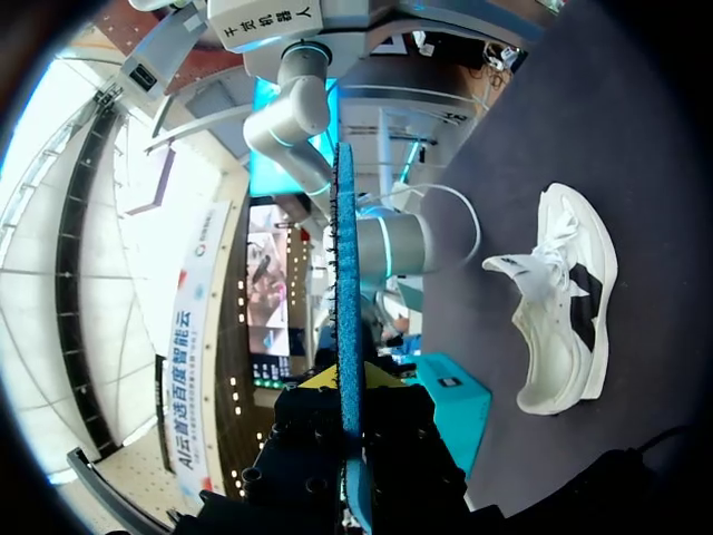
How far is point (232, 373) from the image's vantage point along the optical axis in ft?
19.107

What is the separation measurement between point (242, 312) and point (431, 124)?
676.3 centimetres

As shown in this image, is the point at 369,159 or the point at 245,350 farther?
the point at 245,350

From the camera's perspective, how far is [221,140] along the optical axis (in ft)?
8.869

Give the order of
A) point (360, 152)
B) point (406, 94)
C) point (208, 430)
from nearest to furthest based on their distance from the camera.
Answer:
point (406, 94) → point (360, 152) → point (208, 430)

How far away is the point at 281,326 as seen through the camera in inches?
265.08

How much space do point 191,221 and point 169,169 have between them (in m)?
4.419

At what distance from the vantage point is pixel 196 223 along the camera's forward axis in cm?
516.9

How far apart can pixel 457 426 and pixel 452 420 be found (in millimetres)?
24

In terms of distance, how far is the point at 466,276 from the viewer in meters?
0.612

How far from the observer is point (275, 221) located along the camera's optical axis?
6657 millimetres

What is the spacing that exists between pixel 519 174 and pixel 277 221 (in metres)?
6.965

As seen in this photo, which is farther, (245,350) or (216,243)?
(245,350)

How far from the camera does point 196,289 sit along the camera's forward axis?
5.060 metres

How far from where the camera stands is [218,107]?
6.727ft

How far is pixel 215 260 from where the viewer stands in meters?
5.164

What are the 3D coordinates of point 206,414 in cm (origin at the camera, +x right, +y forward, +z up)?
(-402.1, 463.2, -383.4)

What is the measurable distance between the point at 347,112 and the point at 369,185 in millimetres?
2470

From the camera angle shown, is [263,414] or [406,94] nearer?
[406,94]

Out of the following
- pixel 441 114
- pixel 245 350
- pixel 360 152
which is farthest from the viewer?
pixel 245 350

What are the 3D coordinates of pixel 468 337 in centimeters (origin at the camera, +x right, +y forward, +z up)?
(31.3, 57.8, -17.6)

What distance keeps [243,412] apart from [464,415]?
796.2 centimetres

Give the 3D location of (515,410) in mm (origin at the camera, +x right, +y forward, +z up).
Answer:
(309, 316, -264)
